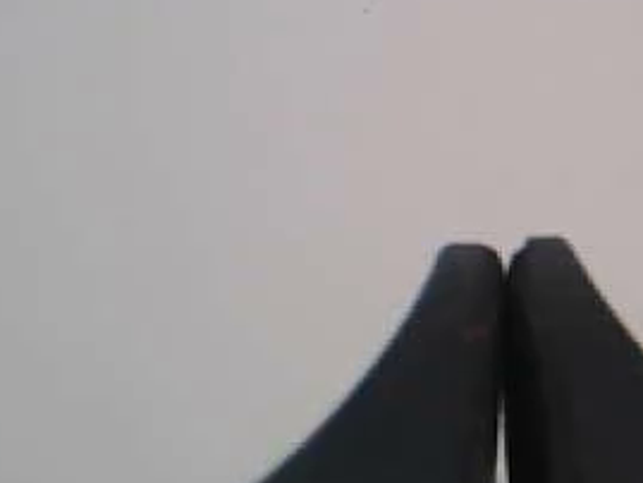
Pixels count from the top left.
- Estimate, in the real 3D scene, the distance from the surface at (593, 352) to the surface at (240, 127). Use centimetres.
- Roughly 40.6 centimetres
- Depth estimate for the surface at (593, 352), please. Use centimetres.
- Roughly 9.6 centimetres
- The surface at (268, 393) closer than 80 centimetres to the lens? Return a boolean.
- True
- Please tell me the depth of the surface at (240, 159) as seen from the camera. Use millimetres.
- Roughly 477 millimetres
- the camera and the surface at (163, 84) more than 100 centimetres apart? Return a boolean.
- False
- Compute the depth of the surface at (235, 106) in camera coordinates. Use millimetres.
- Roughly 508 millimetres
